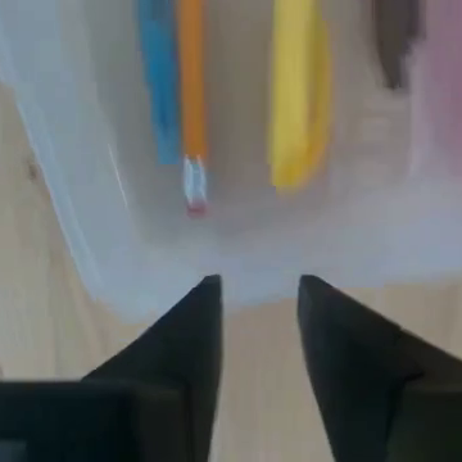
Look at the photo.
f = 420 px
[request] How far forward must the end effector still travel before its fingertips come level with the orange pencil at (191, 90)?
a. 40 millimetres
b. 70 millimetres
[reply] a. 40 millimetres
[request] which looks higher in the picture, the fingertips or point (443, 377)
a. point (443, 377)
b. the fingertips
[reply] b. the fingertips
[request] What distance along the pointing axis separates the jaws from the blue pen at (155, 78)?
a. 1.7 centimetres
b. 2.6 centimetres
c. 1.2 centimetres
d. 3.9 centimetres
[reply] d. 3.9 centimetres
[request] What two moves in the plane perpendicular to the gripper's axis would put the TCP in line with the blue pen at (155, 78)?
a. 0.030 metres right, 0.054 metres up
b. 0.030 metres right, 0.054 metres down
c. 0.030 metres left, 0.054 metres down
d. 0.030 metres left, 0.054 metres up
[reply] d. 0.030 metres left, 0.054 metres up
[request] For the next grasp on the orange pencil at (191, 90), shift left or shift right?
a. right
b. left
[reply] b. left
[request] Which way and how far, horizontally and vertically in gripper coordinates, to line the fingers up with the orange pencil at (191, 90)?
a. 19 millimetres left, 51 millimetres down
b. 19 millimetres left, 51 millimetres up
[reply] b. 19 millimetres left, 51 millimetres up
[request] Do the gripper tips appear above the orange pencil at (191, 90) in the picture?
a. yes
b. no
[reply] b. no
